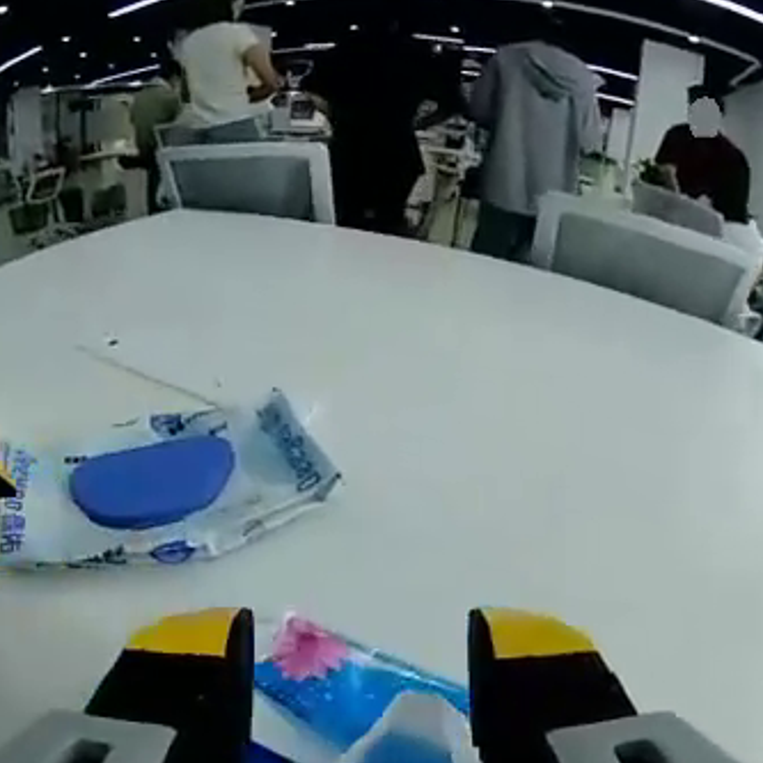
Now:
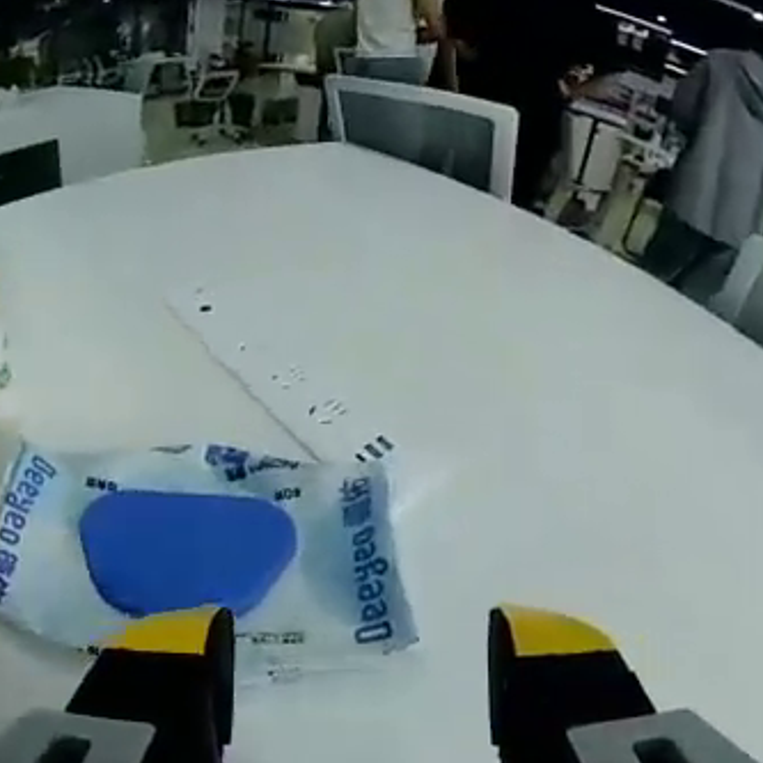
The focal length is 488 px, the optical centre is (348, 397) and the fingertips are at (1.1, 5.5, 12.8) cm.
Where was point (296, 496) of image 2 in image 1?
[225, 427]
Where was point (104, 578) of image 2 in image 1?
[96, 512]
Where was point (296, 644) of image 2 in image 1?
[256, 504]
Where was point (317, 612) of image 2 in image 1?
[264, 486]
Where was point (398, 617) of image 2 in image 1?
[322, 466]
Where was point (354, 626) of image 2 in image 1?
[293, 483]
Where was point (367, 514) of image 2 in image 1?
[280, 419]
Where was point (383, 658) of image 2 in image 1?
[322, 503]
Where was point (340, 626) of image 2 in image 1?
[283, 486]
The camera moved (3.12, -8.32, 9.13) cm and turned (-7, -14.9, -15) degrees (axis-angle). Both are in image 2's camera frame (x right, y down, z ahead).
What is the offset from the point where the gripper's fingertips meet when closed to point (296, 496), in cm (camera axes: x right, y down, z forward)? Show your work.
Match in image 1: (225, 427)
Lens distortion: small
Without the rotation = (225, 427) rotated by (7, 14.9, 15) degrees = (357, 352)
Disparity in y = 352 − 496 = -144 px
Pixels from centre = 352 − 397 = -45 px
Depth = (focal length × move down − pixels from centre × move ahead) / disparity = (488 × (-8.32) − (-45) × 9.13) / (-144) = (-4060.16 − (-410.85)) / (-144) = -3649.31 / (-144) = 25.3 cm
Right of the camera = (x − centre x) × depth / focal length = (296 − 348) × 25.3 / 488 = -2.7 cm
Down from the camera = (y − centre y) × depth / focal length = (496 − 397) × 25.3 / 488 = 5.1 cm
Offset = (right, down, depth) − fingertips = (-2.7, 5.1, 25.3) − (1.1, 5.5, 12.8) = (-3.8, -0.4, 12.5) cm
Between the fingers? no
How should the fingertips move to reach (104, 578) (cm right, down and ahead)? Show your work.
Match in image 1: (96, 512)
Lens distortion: too large to triangulate
Depth ≈ 19.6 cm
Right of the camera ≈ -11.4 cm
Down from the camera ≈ 8.5 cm
Offset = (right, down, depth) − fingertips = (-11.4, 8.5, 19.6) − (1.1, 5.5, 12.8) = (-12.5, 3.0, 6.8) cm
Between the fingers? no
